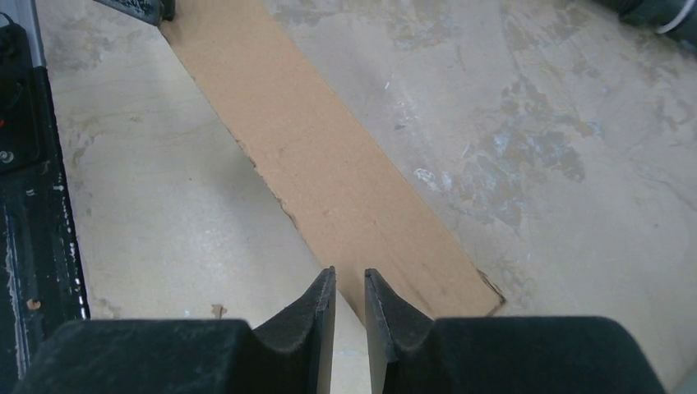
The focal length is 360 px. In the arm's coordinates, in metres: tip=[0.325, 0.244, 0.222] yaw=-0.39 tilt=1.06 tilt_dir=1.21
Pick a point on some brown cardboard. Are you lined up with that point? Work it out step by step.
Brown cardboard: at (364, 219)
Where the gripper would land if it went straight down: (353, 268)
Error right in the picture ≈ 0.005 m
Error up in the picture ≈ 0.024 m
Picture right, in the arm's axes = (cos(yaw), sin(yaw)) = (cos(-0.39), sin(-0.39)) = (0.925, -0.380)
Picture up, in the arm's axes = (-sin(yaw), cos(yaw)) = (0.380, 0.925)
Move = error right · picture right + error up · picture up = 0.005 · (0.925, -0.380) + 0.024 · (0.380, 0.925) = (0.014, 0.020) m
New position = tip + move = (0.325, 0.244) + (0.014, 0.020) = (0.339, 0.264) m
Distance to move = √(0.014² + 0.020²) = 0.024 m
Lined up (within 0.02 m)? 0.024 ≥ 0.02, so no
